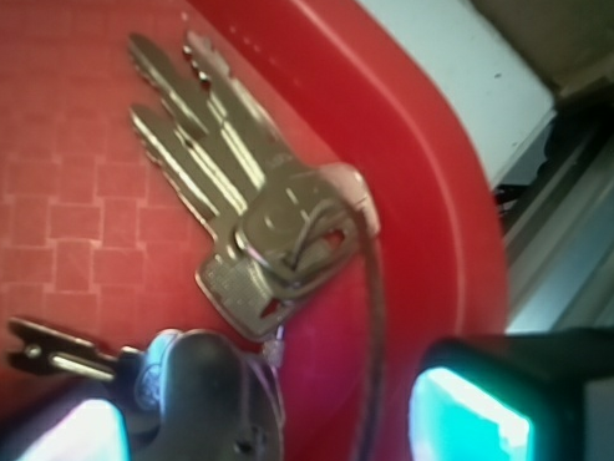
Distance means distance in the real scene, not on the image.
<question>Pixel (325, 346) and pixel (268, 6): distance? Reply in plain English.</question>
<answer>Best guess: 2.6 in.</answer>
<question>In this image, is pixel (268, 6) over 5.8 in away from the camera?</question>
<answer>nope</answer>
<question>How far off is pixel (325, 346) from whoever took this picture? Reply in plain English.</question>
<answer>Depth: 3.2 in.</answer>
